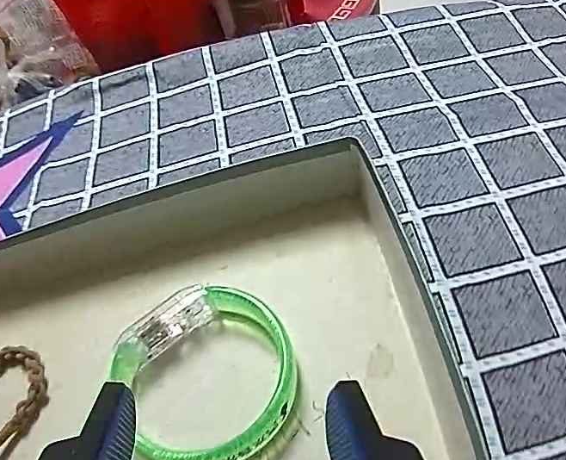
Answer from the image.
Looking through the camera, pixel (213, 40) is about 67.8 cm away.
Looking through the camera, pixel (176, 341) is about 21.8 cm away.
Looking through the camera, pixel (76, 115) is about 36.0 cm away.
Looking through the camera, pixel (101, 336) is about 22.8 cm away.
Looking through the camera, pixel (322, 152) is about 23.3 cm away.
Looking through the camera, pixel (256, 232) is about 24.7 cm away.
